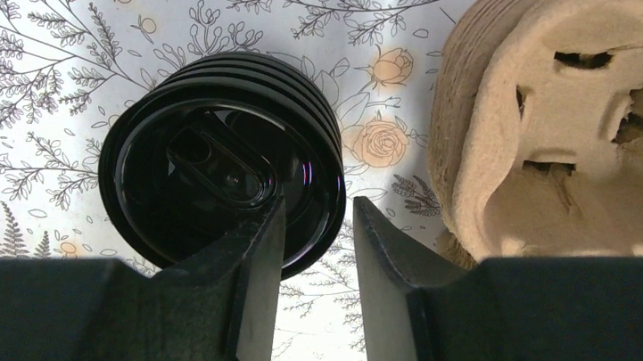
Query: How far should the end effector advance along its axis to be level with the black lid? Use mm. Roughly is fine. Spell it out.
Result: Twelve millimetres
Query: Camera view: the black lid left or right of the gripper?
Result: Left
